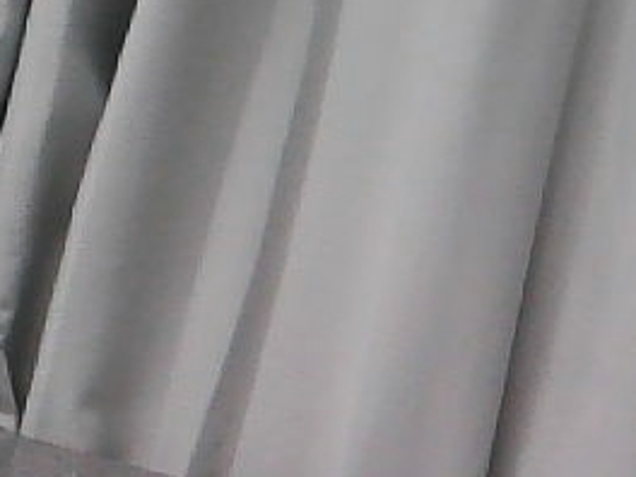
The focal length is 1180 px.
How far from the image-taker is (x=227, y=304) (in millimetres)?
764

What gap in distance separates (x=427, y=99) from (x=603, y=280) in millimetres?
157

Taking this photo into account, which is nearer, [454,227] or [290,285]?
[454,227]

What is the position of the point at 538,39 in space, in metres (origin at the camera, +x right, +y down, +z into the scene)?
(0.133, -0.120, 0.712)

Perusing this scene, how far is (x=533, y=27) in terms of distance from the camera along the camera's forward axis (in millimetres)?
710

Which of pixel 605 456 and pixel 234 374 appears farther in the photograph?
pixel 234 374

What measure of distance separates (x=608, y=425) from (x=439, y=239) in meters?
0.16

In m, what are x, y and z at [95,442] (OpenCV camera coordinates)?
(-0.140, 0.129, 0.763)

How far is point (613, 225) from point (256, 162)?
0.23m

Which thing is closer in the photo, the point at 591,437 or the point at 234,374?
the point at 591,437

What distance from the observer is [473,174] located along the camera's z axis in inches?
28.08

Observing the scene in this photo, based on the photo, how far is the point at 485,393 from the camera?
726 mm

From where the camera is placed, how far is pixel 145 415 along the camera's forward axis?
77.3cm

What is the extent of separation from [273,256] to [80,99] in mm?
151

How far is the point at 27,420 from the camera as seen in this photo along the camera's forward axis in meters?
0.76

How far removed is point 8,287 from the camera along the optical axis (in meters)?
0.75

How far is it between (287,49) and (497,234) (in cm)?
17.8

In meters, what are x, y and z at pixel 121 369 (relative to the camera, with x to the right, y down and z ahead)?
(-0.124, 0.084, 0.764)

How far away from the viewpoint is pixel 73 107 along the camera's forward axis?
0.74 metres

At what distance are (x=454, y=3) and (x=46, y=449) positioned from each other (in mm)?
367

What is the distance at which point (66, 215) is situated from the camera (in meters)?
0.76
